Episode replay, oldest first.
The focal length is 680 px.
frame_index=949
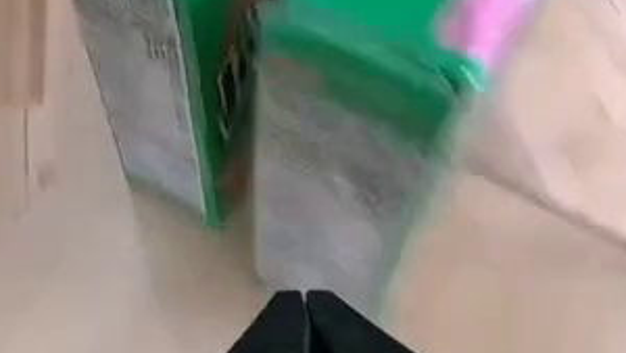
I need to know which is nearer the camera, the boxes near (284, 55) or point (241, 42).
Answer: The boxes near (284, 55)
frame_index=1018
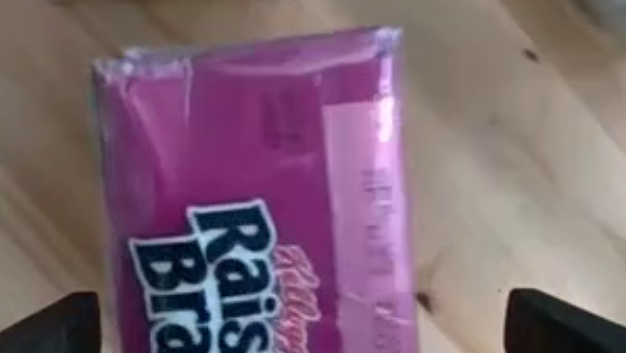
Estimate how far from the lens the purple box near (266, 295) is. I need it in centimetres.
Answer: 9.0 centimeters
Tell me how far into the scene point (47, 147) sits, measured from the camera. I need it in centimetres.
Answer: 19.6 centimeters
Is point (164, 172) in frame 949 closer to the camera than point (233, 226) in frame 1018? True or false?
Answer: False
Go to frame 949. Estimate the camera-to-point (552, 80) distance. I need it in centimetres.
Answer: 34.8 centimeters
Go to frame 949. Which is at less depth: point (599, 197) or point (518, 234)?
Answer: Point (518, 234)
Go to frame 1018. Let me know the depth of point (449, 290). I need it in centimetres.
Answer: 23.5 centimeters
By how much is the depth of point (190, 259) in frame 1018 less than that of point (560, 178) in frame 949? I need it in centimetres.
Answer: 22.9 centimeters
